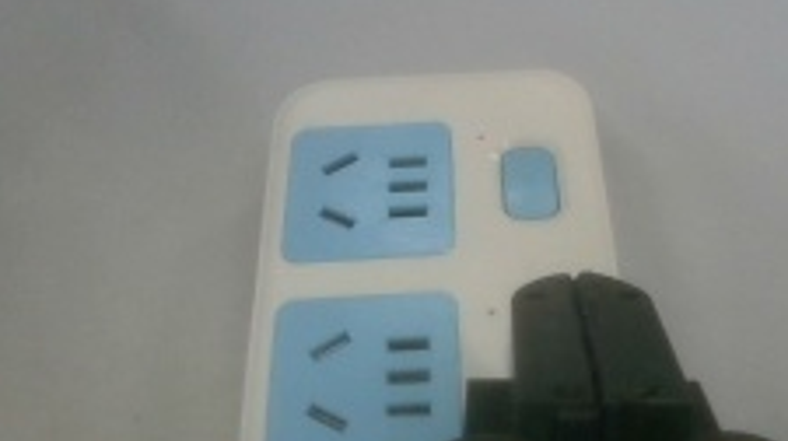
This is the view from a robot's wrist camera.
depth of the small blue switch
The small blue switch sits about 15.8cm away.

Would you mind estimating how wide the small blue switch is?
About 1.2cm.

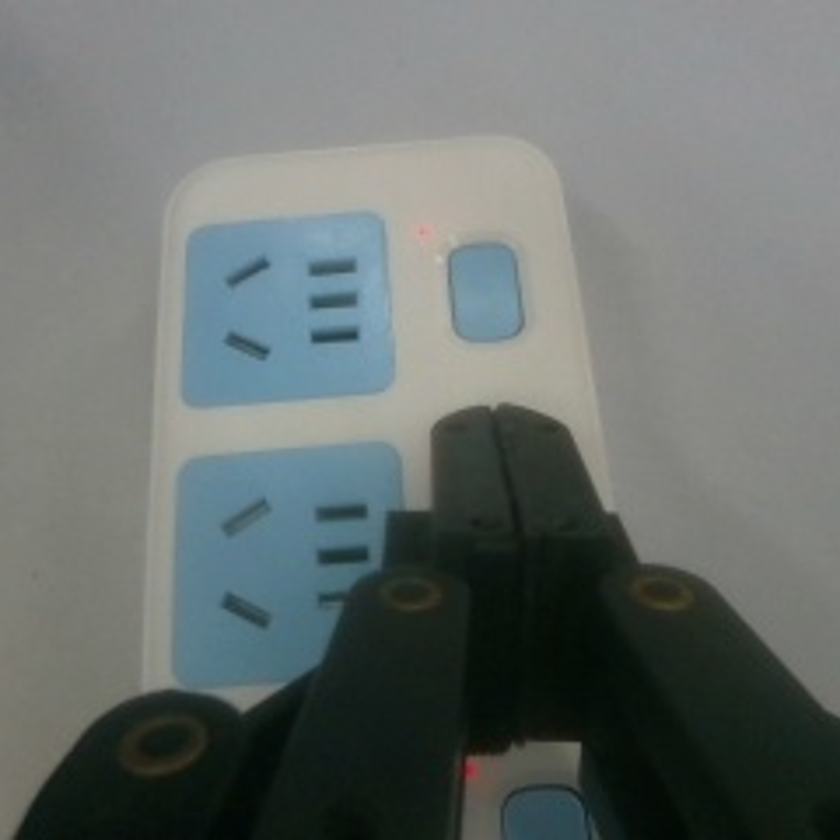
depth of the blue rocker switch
The blue rocker switch sits about 12.6cm away.

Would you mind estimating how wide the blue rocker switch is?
About 1.2cm.

